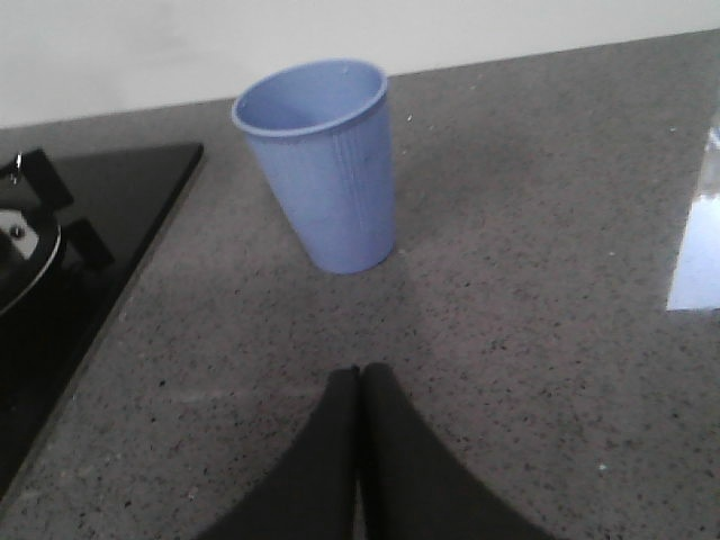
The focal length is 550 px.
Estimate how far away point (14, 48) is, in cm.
55.0
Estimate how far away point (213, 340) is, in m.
0.31
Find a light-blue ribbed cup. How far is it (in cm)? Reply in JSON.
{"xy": [324, 163], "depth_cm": 27.3}
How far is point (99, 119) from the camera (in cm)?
58.2
